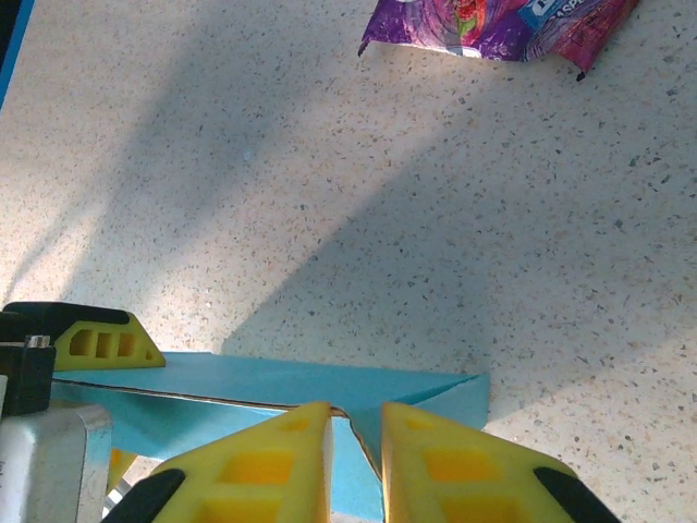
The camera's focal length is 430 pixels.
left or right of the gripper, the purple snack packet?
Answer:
right
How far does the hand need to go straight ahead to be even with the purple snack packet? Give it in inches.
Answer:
7.7
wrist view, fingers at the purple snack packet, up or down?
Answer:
up
